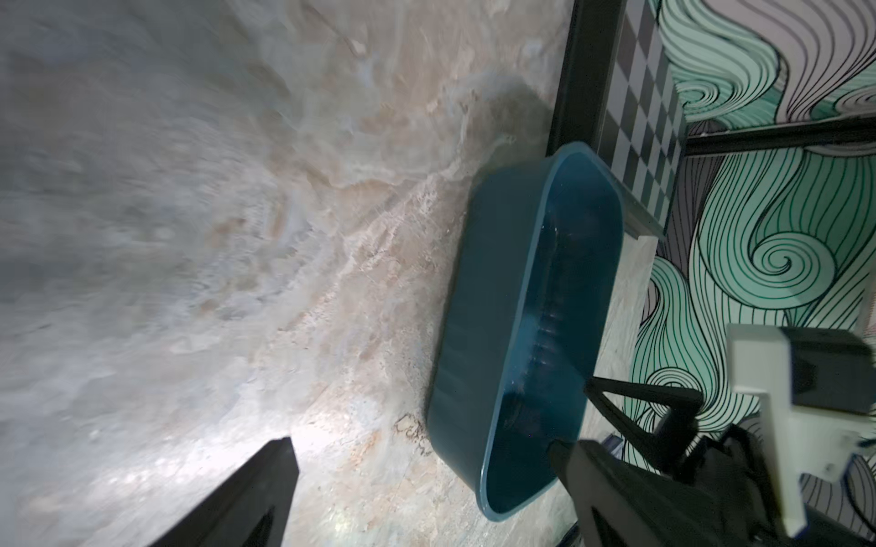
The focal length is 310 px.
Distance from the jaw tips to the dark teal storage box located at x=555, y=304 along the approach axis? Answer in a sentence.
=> Ignoring sideways offset, the dark teal storage box located at x=555, y=304 is ahead of the fingertips along the approach axis by 20.7 centimetres.
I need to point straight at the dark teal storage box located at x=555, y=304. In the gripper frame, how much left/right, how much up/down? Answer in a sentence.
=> Aligning the claw with the dark teal storage box located at x=555, y=304 in the gripper frame takes 12.6 centimetres to the right and 7.6 centimetres down.
